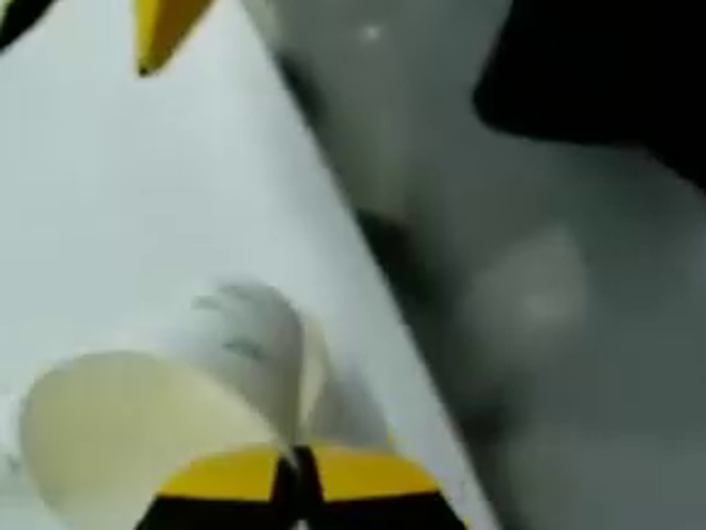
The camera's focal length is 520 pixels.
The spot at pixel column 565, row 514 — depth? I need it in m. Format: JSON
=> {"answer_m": 0.220}
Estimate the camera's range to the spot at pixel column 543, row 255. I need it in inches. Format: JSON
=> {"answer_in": 9.4}
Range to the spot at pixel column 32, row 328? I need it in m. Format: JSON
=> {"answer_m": 0.321}
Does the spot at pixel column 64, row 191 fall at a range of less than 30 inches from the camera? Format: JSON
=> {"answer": true}
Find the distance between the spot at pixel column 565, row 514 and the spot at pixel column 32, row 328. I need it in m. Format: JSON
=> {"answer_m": 0.356}
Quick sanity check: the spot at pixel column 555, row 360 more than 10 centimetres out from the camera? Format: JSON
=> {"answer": true}
